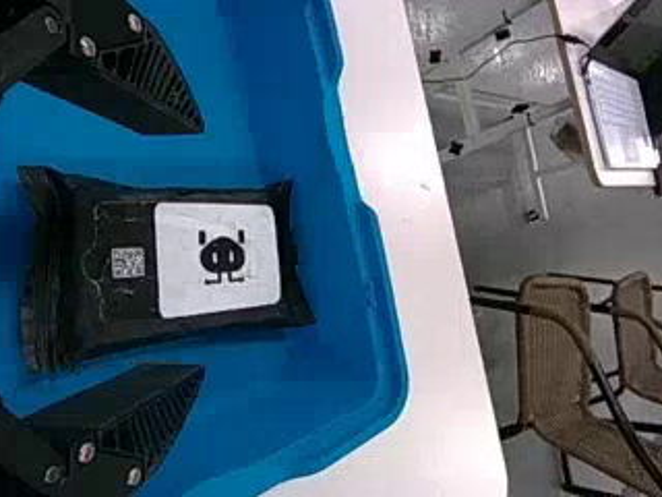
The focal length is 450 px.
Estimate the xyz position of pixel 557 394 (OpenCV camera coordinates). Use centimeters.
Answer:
(63.9, 41.2, 122.1)

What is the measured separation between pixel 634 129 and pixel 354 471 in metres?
1.12

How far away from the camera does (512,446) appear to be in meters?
1.83

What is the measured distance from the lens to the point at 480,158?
76.17 inches

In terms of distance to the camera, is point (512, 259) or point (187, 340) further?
point (512, 259)

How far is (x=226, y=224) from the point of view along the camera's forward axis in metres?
0.23

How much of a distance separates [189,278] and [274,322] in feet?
0.20

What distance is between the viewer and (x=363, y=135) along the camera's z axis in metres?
0.38

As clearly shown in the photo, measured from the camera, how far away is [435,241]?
16.48 inches

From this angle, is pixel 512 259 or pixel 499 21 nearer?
pixel 512 259

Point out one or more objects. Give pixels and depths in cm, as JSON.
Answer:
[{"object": "black packet", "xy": [125, 270], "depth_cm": 19.9}]

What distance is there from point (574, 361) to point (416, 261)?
114.1 centimetres

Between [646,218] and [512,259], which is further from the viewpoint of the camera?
[646,218]

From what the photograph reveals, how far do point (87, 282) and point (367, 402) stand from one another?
0.14m

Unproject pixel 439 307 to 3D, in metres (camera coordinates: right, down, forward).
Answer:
(0.100, 0.054, 0.408)

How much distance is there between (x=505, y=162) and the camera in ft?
6.80

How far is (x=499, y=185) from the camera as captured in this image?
6.574 ft

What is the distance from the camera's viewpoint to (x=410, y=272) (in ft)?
1.28
